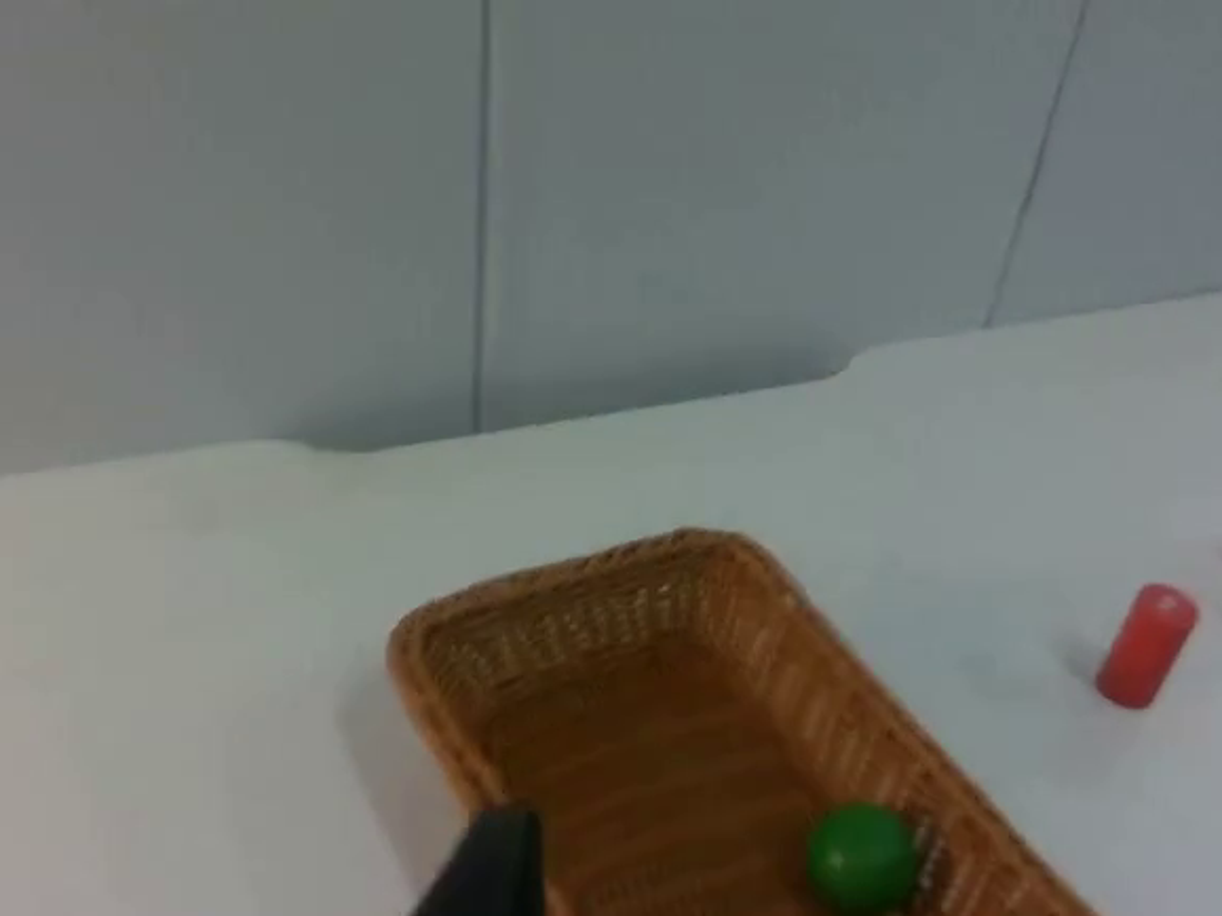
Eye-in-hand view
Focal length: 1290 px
In the wrist camera image, does the ball need to be moved right or left to be at the cylinder?
=> right
If the robot picked up the basket @ (589, 573) and carried it over to the ball, would it move up or down in the image?
=> down
Toward the ball, does the cylinder need to move up or down in the image?
=> down
Horizontally, relative to the cylinder, is the basket @ (589, 573) left or right in the picture?
=> left
